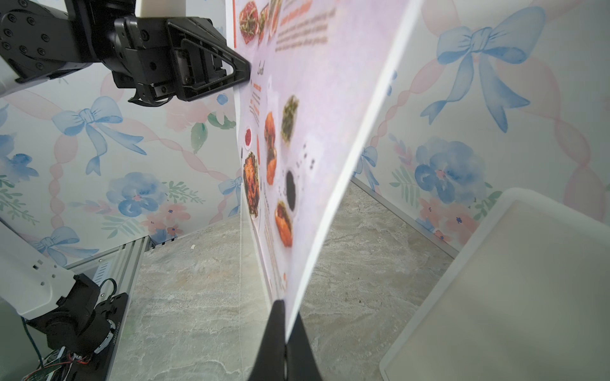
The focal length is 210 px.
The spot at <500, 129> is at a depth of 350 mm.
Comparing the spot at <424, 210> with the spot at <299, 252>, the object at greater depth is the spot at <424, 210>.
Seen from the camera, the spot at <91, 56> lies at a depth of 235 mm.
Between the spot at <475, 318> and the spot at <50, 125>, the one more in the foreground is the spot at <475, 318>.
The spot at <98, 70> is at a depth of 492 mm.
The vector from the spot at <50, 125> to the spot at <299, 252> has a length of 738 mm.
